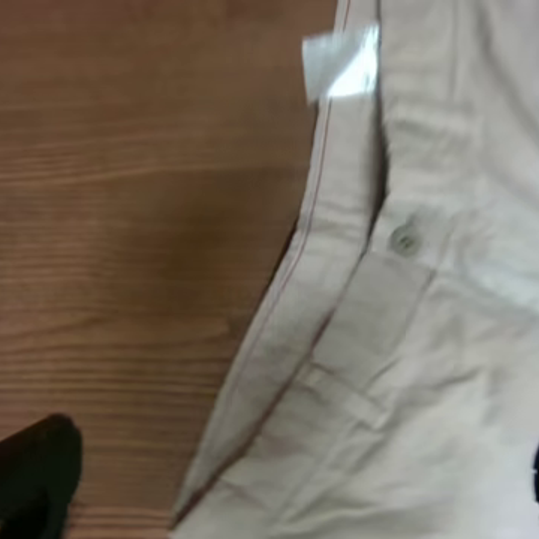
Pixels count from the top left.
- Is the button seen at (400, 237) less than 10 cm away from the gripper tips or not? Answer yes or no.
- No
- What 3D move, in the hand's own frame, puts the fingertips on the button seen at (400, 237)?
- Right: 5.2 cm / down: 3.6 cm / forward: 19.4 cm
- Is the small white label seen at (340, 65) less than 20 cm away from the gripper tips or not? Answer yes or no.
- No
